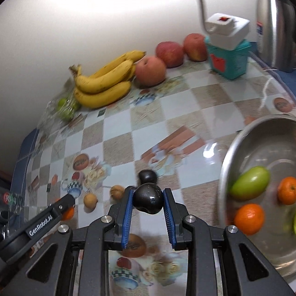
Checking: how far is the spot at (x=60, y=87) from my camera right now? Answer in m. about 0.408 m
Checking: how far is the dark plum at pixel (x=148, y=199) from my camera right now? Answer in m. about 0.107 m
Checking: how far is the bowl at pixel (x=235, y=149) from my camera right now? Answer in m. about 0.152 m
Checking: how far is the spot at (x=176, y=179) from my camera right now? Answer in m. about 0.197 m
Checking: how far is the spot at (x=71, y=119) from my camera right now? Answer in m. about 0.387 m
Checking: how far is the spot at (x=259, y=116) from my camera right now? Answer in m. about 0.183 m
